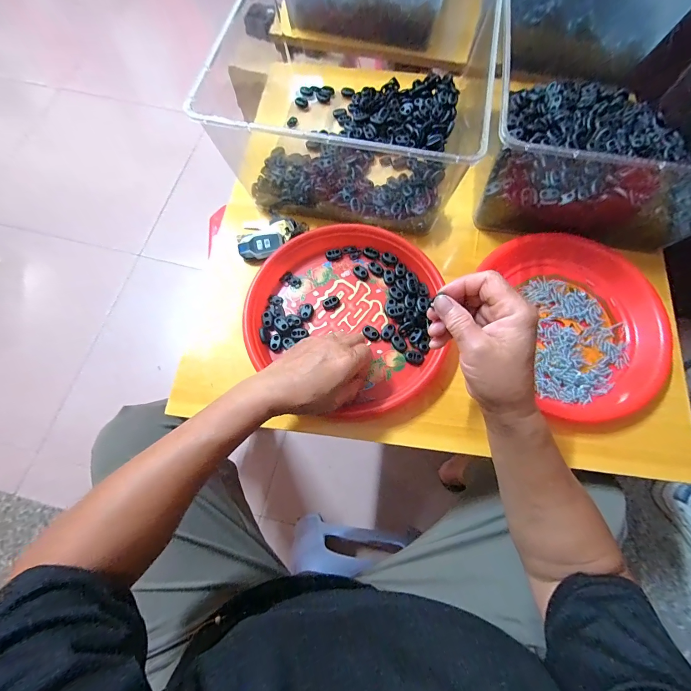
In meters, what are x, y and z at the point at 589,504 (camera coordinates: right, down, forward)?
(0.222, 0.145, 0.292)

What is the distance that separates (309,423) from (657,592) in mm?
887

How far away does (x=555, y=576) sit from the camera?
0.30 meters

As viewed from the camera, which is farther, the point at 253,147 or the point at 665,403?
the point at 253,147

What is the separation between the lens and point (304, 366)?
30.4cm

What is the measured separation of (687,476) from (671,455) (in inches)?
0.97

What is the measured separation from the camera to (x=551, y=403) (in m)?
0.36

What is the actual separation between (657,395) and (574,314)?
0.13m

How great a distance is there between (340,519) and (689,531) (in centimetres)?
75.2

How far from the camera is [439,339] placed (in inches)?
11.61

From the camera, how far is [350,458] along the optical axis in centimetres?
80.3

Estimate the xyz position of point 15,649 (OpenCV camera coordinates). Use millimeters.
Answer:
(-179, 165, 181)

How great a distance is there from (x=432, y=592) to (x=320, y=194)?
19.80 inches

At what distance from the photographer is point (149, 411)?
472 millimetres

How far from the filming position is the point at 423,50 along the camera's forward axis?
1.852 feet

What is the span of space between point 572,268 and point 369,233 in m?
0.27

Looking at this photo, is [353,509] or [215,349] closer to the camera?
[215,349]

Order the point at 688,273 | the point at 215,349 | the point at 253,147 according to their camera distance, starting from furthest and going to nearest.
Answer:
the point at 688,273 → the point at 253,147 → the point at 215,349

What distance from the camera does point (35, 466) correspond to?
858 mm

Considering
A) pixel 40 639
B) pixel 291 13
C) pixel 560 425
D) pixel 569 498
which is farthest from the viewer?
pixel 291 13

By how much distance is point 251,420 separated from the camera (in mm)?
285

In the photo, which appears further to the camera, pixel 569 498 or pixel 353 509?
pixel 353 509

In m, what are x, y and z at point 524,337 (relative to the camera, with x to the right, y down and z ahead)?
(0.132, -0.005, 0.241)
